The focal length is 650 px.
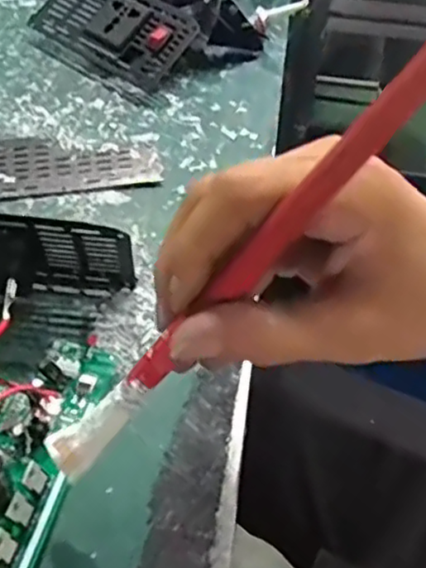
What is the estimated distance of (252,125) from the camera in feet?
1.521

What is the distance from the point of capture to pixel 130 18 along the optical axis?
18.86 inches

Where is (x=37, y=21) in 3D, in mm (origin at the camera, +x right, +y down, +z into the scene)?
(-141, -212, 503)

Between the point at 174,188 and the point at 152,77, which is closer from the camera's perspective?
the point at 174,188

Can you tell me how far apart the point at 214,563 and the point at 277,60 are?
384 millimetres

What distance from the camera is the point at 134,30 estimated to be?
1.566 ft

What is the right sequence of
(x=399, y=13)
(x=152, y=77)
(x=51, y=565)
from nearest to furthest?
1. (x=51, y=565)
2. (x=152, y=77)
3. (x=399, y=13)

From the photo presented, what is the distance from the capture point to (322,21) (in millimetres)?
641

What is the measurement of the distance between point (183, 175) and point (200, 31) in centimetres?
12.8

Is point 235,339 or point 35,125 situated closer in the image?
point 235,339

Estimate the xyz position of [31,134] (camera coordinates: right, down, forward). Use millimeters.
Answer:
(-127, -104, 442)

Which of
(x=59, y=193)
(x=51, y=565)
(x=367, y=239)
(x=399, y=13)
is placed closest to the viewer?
(x=367, y=239)

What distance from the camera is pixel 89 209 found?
1.323ft

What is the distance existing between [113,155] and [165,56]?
103 mm

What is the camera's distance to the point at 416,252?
0.204 metres

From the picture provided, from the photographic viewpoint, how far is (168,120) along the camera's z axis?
460 millimetres

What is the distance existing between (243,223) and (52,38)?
14.80 inches

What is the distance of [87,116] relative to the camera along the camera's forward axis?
0.456m

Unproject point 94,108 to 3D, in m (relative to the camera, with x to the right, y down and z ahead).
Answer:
(-0.086, -0.128, 0.462)

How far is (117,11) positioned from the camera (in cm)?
48.3

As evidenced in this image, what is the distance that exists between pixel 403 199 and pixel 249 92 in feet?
1.026

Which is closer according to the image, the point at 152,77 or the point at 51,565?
the point at 51,565

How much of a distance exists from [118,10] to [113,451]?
338 millimetres
